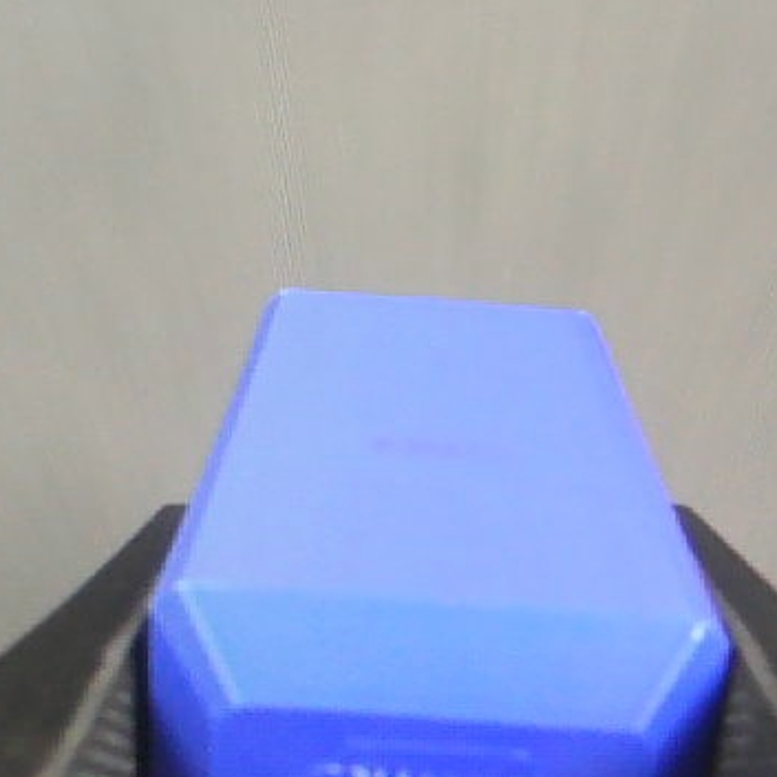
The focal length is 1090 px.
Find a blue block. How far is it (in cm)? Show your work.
Pixel: (438, 634)
Edge pixels: (160, 584), (703, 584)
Apparent size = 703 − 160 = 543 px
Physical size ≈ 4.6 cm
Distance from the camera = focal length × physical size / apparent size = 1090 × 4.6 / 543 = 9.2 cm
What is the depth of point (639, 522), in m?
0.104
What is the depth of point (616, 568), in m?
0.096
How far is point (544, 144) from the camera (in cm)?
35.9
